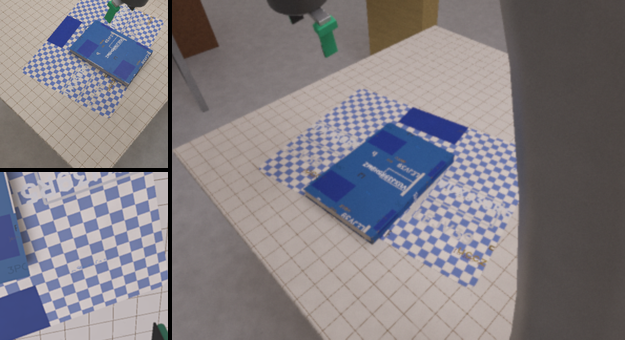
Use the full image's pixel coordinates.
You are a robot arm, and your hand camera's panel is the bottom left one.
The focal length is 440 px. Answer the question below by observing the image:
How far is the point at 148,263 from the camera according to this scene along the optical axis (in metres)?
0.503

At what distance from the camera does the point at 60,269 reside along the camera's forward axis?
1.554 feet

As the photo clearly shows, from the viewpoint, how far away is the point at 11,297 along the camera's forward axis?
0.477m

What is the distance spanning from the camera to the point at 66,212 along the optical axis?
0.436 m
